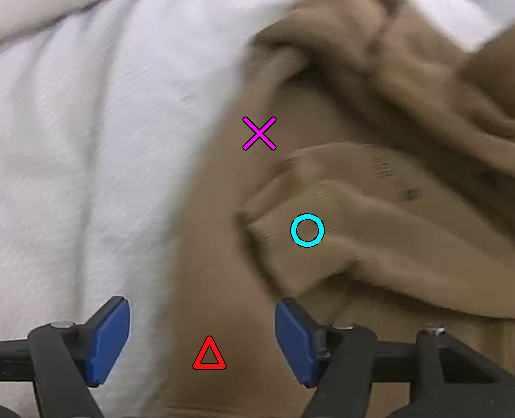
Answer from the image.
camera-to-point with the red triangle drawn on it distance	18.1 centimeters
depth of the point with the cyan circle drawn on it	23.1 centimeters
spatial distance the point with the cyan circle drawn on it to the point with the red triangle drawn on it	8.8 centimeters
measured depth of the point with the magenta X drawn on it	29.1 centimeters
